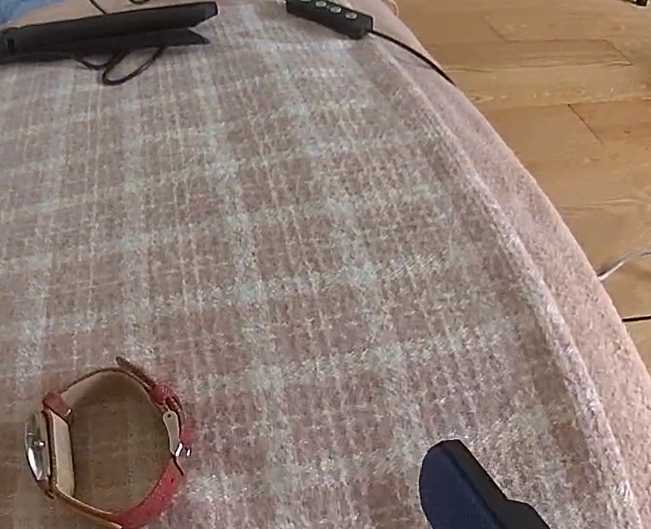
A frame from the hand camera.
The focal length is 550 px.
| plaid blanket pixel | (x=283, y=285) |
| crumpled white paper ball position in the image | Not in the image |
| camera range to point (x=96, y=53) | 364 mm |
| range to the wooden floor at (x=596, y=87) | 947 mm |
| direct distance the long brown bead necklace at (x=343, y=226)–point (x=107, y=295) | Not found |
